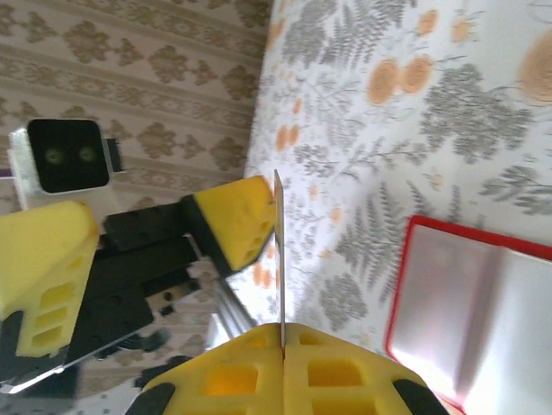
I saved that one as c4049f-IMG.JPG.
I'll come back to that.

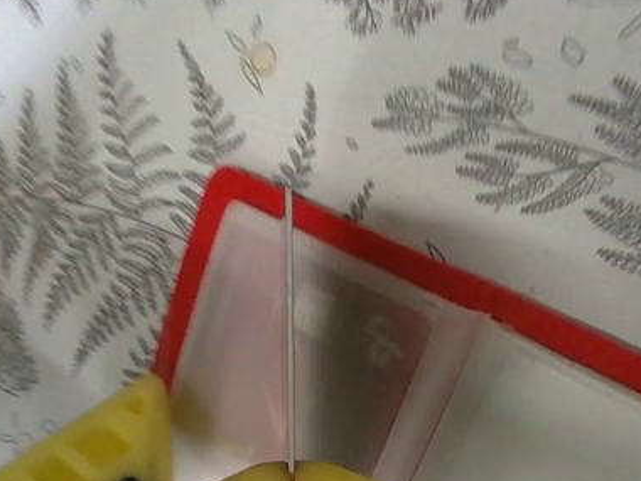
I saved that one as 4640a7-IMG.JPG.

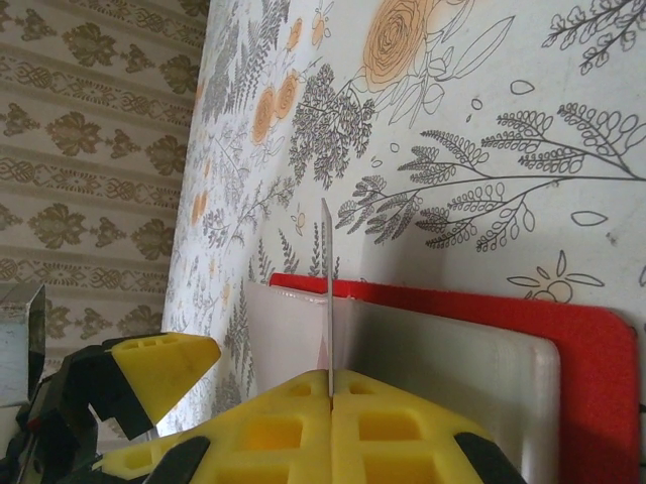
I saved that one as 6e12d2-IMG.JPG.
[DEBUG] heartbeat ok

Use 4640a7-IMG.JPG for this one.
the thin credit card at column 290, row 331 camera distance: 150 millimetres
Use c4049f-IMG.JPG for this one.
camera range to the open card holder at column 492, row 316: 189 millimetres
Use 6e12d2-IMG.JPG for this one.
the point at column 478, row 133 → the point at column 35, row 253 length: 657 millimetres
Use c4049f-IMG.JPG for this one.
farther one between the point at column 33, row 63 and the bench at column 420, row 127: the point at column 33, row 63
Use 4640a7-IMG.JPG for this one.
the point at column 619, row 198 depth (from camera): 126 millimetres
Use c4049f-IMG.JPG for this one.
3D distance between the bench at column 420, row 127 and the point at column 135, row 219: 212 millimetres
